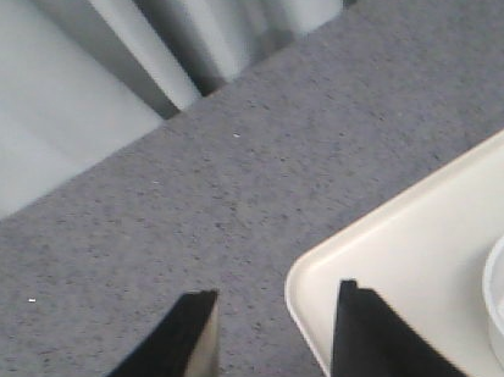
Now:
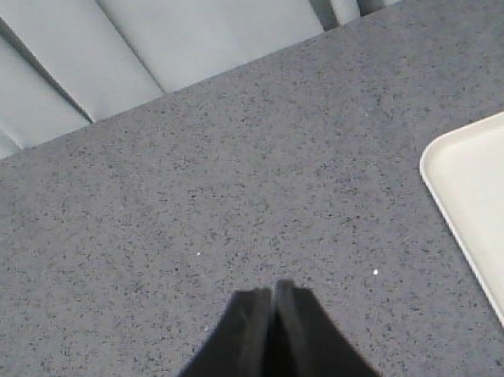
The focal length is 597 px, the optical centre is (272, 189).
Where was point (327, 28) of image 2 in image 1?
[166, 117]
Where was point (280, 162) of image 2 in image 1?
[137, 302]
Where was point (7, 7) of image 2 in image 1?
out of view
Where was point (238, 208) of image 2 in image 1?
[99, 369]
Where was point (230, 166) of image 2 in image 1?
[82, 314]
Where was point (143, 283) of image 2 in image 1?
out of view
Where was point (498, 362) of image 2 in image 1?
out of view
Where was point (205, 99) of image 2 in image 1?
[43, 226]
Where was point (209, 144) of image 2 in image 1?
[55, 287]
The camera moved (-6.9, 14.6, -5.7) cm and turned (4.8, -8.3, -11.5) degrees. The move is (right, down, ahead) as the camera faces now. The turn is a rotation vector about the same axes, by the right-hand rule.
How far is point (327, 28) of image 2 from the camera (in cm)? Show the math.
Match in image 1: (166, 117)
Lens distortion: small
Without the rotation = (166, 117) rotated by (-4.8, 8.3, 11.5) degrees = (265, 157)
Shift in y = 157 - 28 = 129 px
Pixels from centre = 157 - 189 = -32 px
Depth = (focal length * move down - pixels from centre * move ahead) / shift = (597 * 14.6 - (-32) * (-5.7)) / 129 = (8716.2 - 182.4) / 129 = 8533.8 / 129 = 66.2 cm
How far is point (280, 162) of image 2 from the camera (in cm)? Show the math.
Match in image 1: (137, 302)
Lens distortion: small
Without the rotation = (137, 302) rotated by (-4.8, 8.3, 11.5) degrees = (199, 330)
Shift in y = 330 - 162 = 168 px
Pixels from centre = 330 - 189 = 141 px
Depth = (focal length * move down - pixels from centre * move ahead) / shift = (597 * 14.6 - 141 * (-5.7)) / 168 = (8716.2 - (-803.7)) / 168 = 9519.9 / 168 = 56.7 cm
